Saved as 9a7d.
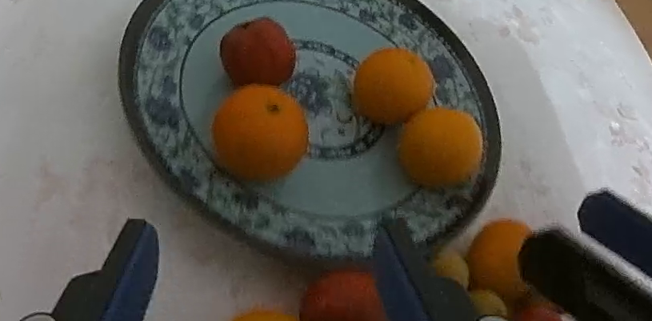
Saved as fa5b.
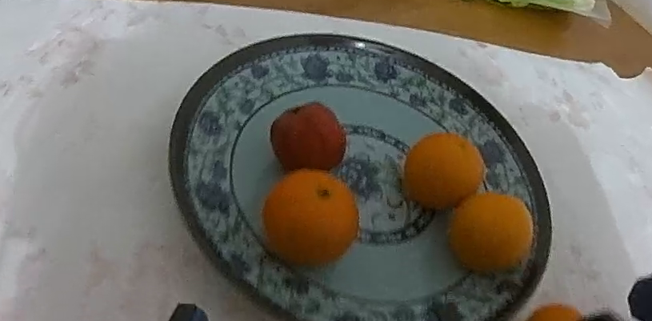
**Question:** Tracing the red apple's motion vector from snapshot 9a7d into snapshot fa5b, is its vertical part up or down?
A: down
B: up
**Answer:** A: down

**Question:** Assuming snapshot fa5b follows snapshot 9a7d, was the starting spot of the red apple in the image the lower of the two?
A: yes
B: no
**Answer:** B: no

